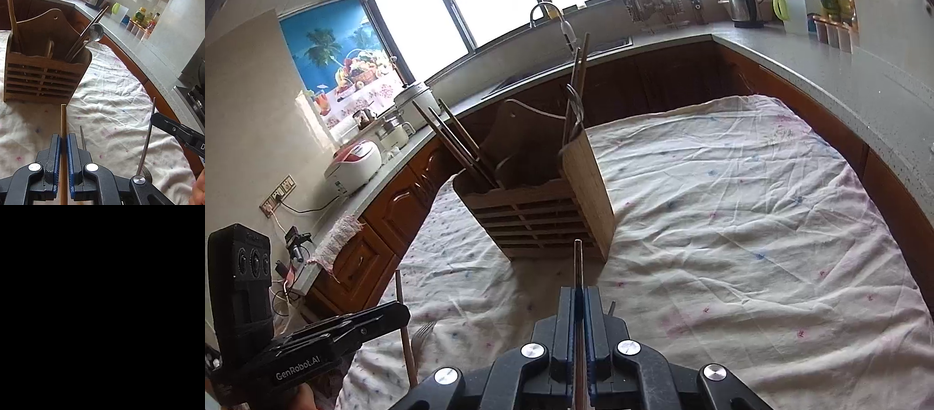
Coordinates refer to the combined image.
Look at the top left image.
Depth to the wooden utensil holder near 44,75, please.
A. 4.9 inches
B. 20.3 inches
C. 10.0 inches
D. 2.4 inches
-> C
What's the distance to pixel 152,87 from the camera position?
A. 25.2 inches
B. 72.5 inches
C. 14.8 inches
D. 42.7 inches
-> A
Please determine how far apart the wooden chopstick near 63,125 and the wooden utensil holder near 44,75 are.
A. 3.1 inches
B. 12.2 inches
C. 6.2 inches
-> C
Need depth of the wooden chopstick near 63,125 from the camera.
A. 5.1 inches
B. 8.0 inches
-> A
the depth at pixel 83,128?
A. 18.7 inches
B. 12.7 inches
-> B
